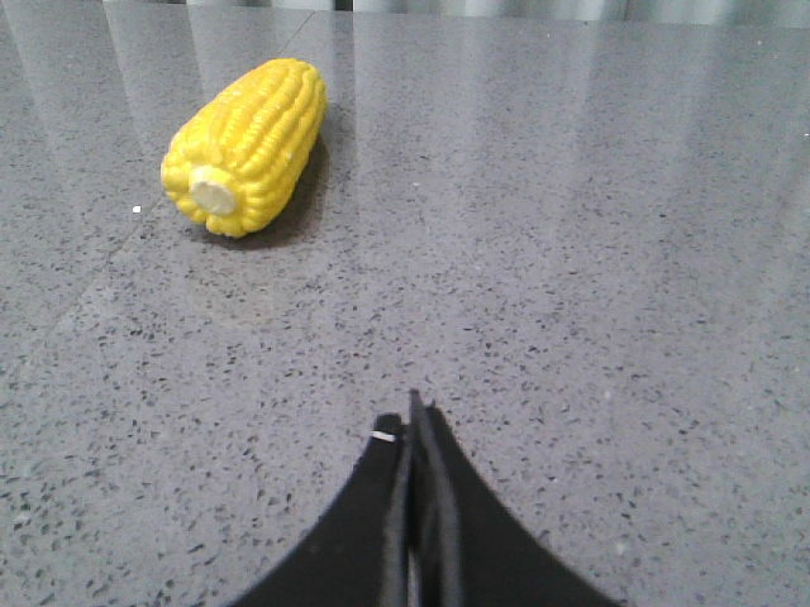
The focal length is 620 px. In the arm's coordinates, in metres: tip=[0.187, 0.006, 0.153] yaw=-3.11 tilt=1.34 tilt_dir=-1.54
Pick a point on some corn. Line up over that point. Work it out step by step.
Corn: pixel (232, 167)
Spot straight below the gripper: (419, 599)
Offset right in the picture ≈ -0.069 m
Offset up in the picture ≈ 0.147 m
Picture right, in the arm's axes = (cos(yaw), sin(yaw)) = (cos(-3.11), sin(-3.11)) = (-1.000, -0.032)
Picture up, in the arm's axes = (-sin(yaw), cos(yaw)) = (0.032, -1.000)
Move = offset right · picture right + offset up · picture up = -0.069 · (-1.000, -0.032) + 0.147 · (0.032, -1.000) = (0.074, -0.145) m
New position = tip + move = (0.187, 0.006) + (0.074, -0.145) = (0.261, -0.139) m
Length of the move = √(0.074² + (-0.145)²) = 0.163 m
Lined up before the move (within 0.02 m)? 0.163 ≥ 0.02, so no
